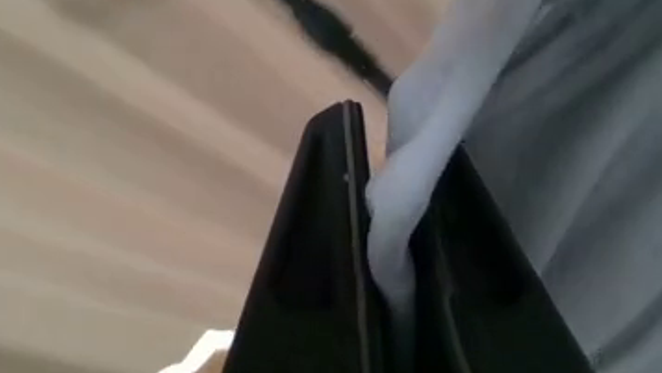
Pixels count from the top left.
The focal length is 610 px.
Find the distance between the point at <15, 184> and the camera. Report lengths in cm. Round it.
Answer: 81 centimetres.
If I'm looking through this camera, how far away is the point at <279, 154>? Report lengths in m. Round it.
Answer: 0.87 metres.
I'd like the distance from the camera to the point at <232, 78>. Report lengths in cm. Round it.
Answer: 74 centimetres.
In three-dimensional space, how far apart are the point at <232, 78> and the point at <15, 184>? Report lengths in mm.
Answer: 335 millimetres.
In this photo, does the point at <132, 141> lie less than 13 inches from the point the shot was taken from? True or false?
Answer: False.
